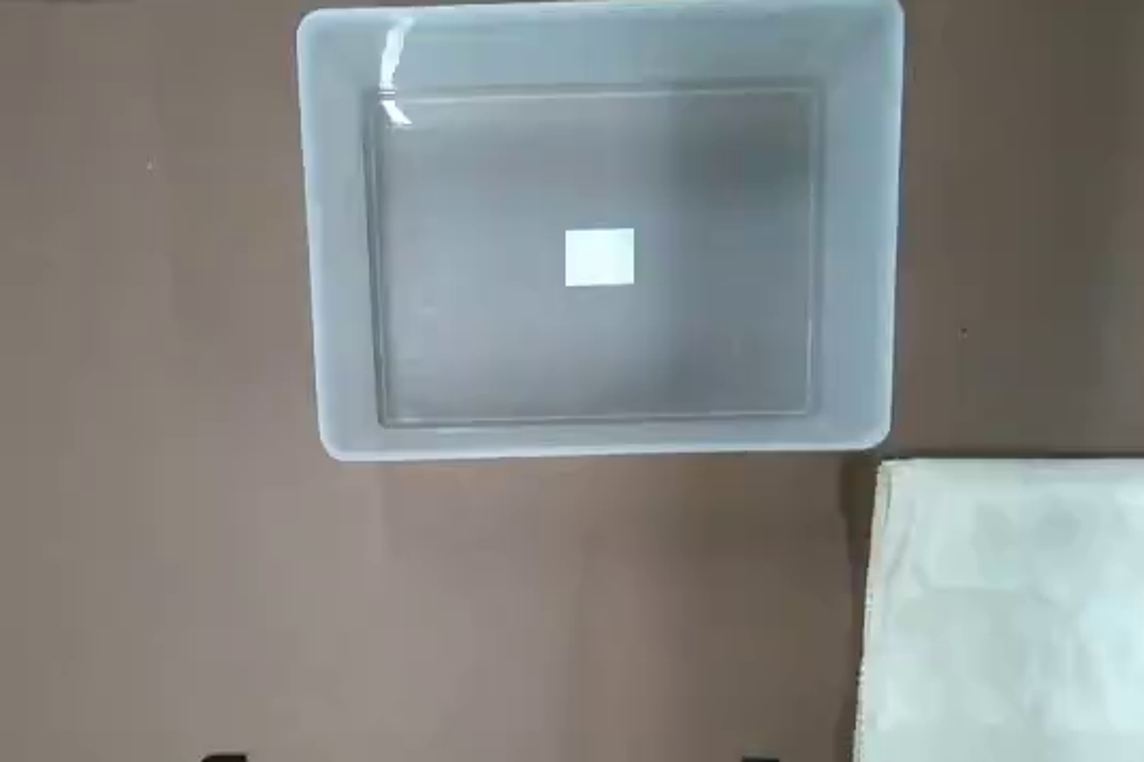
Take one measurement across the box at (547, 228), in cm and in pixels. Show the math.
Physical size ≈ 32.4 cm
Edge pixels: (307, 234), (896, 221)
Size in pixels = √((896 − 307)² + (234 − 221)²) = 589 px
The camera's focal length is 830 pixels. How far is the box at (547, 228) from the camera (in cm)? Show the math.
Depth = focal length × physical size / size in pixels = 830 × 32.4 / 589 = 45.7 cm
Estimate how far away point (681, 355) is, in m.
0.562
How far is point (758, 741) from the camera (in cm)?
59.8
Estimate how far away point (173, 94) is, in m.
0.539
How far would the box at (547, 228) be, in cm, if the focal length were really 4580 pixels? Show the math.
Depth = focal length × physical size / size in pixels = 4580 × 32.4 / 589 = 251.9 cm
